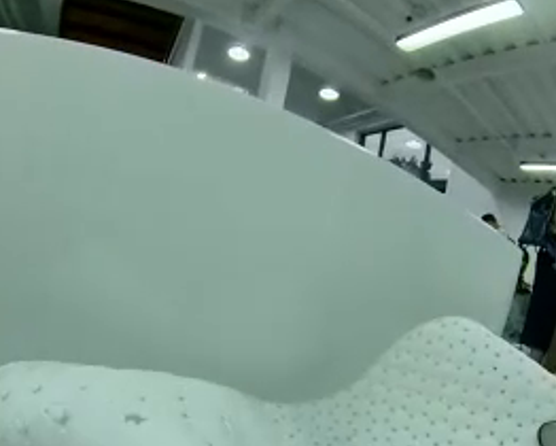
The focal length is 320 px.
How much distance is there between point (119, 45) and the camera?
337.5cm

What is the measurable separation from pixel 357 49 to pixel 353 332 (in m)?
3.968

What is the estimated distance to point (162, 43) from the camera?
3.485 metres

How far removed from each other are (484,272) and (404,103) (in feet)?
14.766

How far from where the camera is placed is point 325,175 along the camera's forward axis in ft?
1.307

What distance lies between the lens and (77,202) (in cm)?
26.0

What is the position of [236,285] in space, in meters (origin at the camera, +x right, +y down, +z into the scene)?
(-0.045, 0.067, 0.345)

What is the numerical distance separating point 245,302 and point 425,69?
3.622 m

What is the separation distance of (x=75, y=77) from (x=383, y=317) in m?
0.487

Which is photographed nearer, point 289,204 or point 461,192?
point 289,204

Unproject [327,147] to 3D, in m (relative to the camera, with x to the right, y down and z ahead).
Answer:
(0.060, -0.090, 0.399)

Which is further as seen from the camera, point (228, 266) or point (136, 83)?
point (228, 266)

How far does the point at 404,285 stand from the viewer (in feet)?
1.618

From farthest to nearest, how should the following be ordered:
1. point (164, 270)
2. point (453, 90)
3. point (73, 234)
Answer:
point (453, 90), point (164, 270), point (73, 234)

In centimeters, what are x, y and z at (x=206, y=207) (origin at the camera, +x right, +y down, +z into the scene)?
(-7.1, -1.7, 32.4)

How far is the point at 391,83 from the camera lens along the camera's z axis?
4.191 m

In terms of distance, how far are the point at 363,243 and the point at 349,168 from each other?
0.100 meters

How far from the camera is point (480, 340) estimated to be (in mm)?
309

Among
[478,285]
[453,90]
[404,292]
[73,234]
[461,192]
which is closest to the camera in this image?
[73,234]

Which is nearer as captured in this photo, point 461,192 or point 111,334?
point 111,334

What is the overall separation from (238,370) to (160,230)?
0.626 ft

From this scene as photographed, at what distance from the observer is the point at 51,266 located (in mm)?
248

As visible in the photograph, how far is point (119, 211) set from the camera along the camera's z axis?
0.920ft
